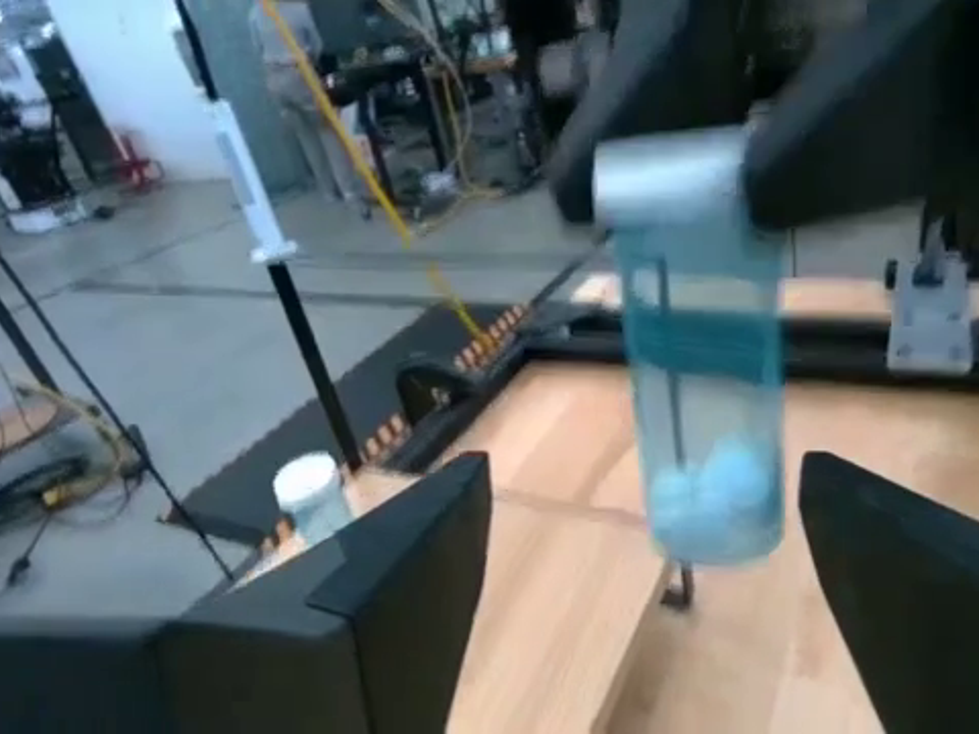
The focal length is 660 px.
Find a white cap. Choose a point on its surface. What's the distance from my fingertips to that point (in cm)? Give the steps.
Where the fingertips would meet: pixel (639, 489), depth ≈ 11.0 cm
White cap: pixel (308, 480), depth ≈ 28.1 cm
Forward = object depth - fingertip depth = 28.1 - 11.0 = 17.1 cm
Right of the fingertips ≈ -12.5 cm
Down from the fingertips ≈ 2.6 cm
Distance = √(forward² + right² + down²) = √(17.1² + (-12.5)² + 2.6²) = 21.3 cm
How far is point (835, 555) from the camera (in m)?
0.093
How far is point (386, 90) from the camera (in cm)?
413.6
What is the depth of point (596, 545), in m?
0.303
